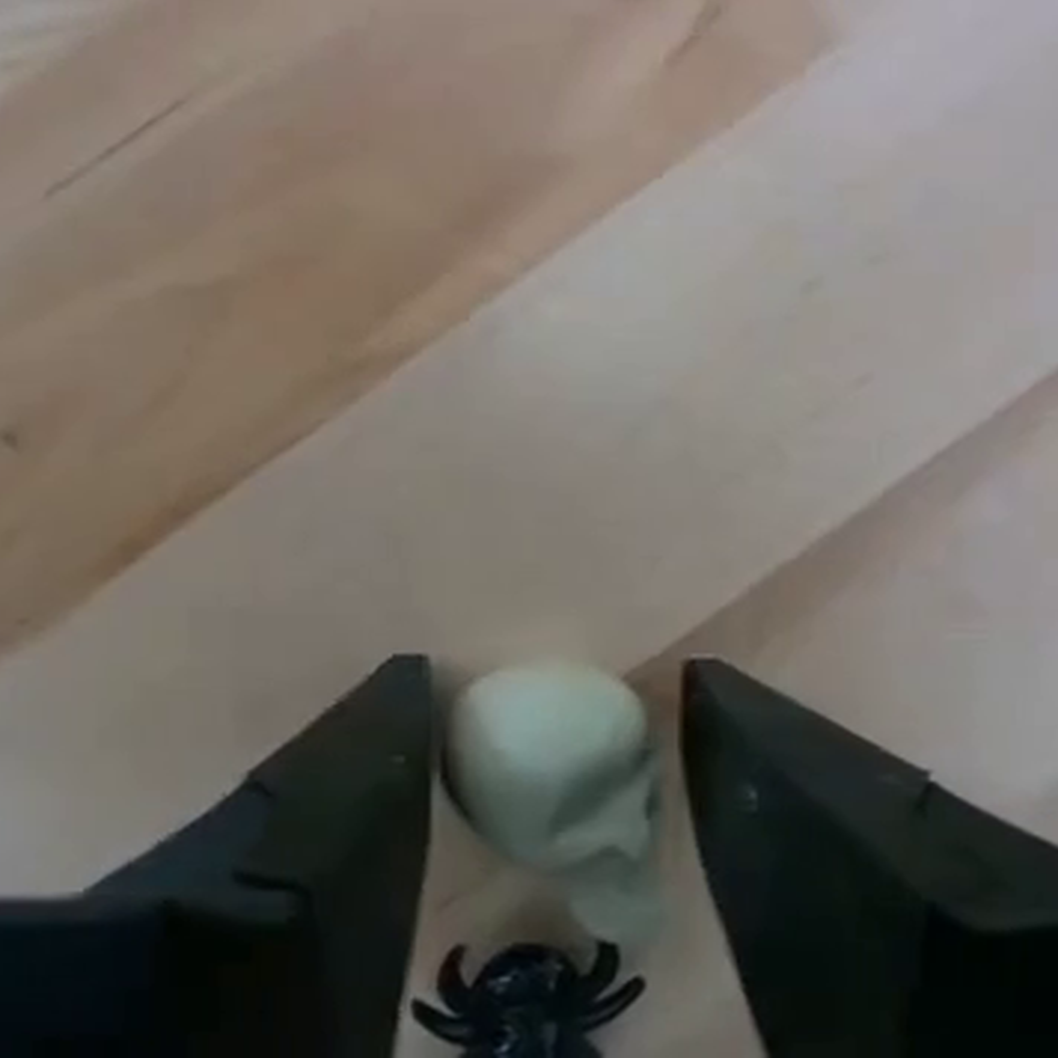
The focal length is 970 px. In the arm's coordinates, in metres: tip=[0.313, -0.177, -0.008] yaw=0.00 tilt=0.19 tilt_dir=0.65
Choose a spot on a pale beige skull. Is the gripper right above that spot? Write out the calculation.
Pale beige skull: at (554, 765)
Where the gripper would land: (561, 699)
Offset right in the picture: about -0.004 m
Offset up in the picture: about -0.001 m
Picture right, in the arm's axes = (cos(yaw), sin(yaw)) = (cos(0.00), sin(0.00)) = (1.000, 0.000)
Picture up, in the arm's axes = (-sin(yaw), cos(yaw)) = (0.000, 1.000)
Move = offset right * picture right + offset up * picture up = -0.004 * (1.000, 0.000) + (-0.001) * (0.000, 1.000) = (-0.004, -0.001) m
Goal = tip + move = (0.313, -0.177) + (-0.004, -0.001) = (0.309, -0.178) m
Distance to move = sqrt((-0.004)^2 + (-0.001)^2) = 0.004 m
Lined up (within 0.02 m)? 0.004 < 0.02, so yes
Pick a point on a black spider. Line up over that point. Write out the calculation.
Black spider: at (524, 988)
Where the gripper would land: (561, 699)
Offset right in the picture: about -0.005 m
Offset up in the picture: about -0.035 m
Picture right, in the arm's axes = (cos(yaw), sin(yaw)) = (cos(0.00), sin(0.00)) = (1.000, 0.000)
Picture up, in the arm's axes = (-sin(yaw), cos(yaw)) = (0.000, 1.000)
Move = offset right * picture right + offset up * picture up = -0.005 * (1.000, 0.000) + (-0.035) * (0.000, 1.000) = (-0.005, -0.035) m
Goal = tip + move = (0.313, -0.177) + (-0.005, -0.035) = (0.308, -0.212) m
Distance to move = sqrt((-0.005)^2 + (-0.035)^2) = 0.035 m
Lined up already (within 0.02 m)? 0.035 >= 0.02, so no
